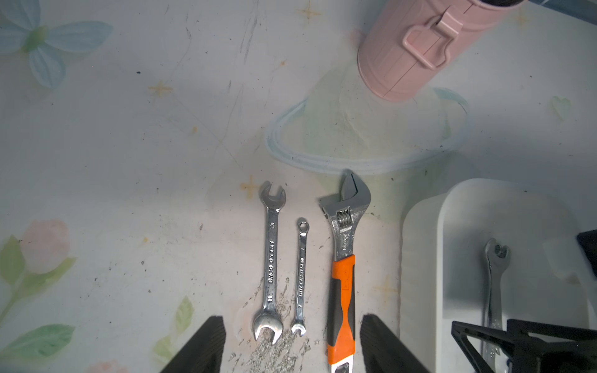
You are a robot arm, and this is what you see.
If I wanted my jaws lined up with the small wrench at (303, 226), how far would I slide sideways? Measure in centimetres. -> 1.1 cm to the right
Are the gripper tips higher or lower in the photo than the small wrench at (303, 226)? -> lower
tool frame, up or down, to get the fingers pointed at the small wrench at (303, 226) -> down
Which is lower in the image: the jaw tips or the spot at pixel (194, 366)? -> the spot at pixel (194, 366)
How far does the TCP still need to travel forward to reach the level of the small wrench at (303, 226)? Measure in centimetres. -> about 12.8 cm
